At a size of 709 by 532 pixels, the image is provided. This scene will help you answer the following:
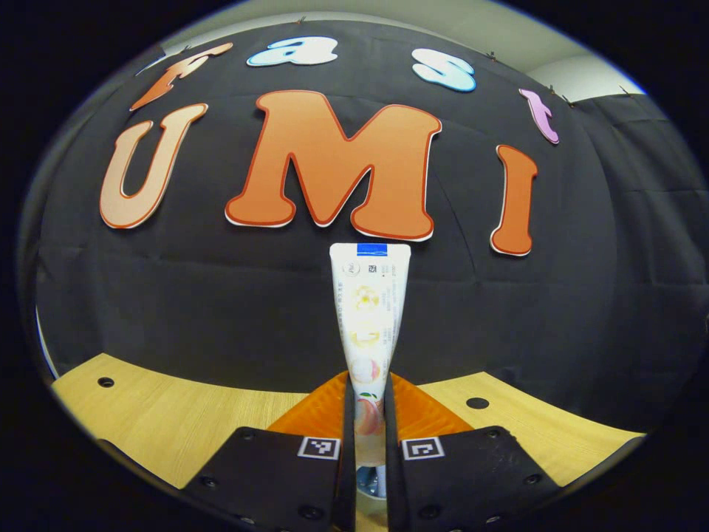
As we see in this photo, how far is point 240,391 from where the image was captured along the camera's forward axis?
0.43m

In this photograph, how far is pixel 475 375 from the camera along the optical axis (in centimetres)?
57.3

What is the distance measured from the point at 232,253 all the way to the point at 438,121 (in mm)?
515

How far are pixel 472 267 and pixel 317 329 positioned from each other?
0.37m

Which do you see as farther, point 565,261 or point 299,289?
point 565,261

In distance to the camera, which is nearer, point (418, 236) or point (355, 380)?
point (355, 380)

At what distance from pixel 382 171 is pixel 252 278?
32.2 cm

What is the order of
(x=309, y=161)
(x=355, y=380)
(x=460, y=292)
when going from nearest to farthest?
(x=355, y=380) → (x=309, y=161) → (x=460, y=292)

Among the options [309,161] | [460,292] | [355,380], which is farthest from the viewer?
[460,292]

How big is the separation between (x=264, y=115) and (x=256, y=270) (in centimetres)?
34.3

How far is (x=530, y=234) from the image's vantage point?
0.51 m

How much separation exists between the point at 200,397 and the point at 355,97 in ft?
2.61

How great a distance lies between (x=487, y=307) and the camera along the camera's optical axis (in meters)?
0.52

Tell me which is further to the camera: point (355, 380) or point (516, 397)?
point (516, 397)

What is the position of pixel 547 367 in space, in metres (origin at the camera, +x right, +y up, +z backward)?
(0.742, -0.447, -0.603)

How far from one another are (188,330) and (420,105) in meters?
0.72

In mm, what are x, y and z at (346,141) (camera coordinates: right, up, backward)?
(-19, 257, -376)

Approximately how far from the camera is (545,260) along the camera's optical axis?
1.782 feet

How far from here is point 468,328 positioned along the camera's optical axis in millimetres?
525

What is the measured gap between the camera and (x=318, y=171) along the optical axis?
1.252 feet

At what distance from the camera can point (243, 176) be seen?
1.192 feet

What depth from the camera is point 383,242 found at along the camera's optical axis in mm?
433

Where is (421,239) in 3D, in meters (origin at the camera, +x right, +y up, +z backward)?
(0.128, 0.060, -0.440)
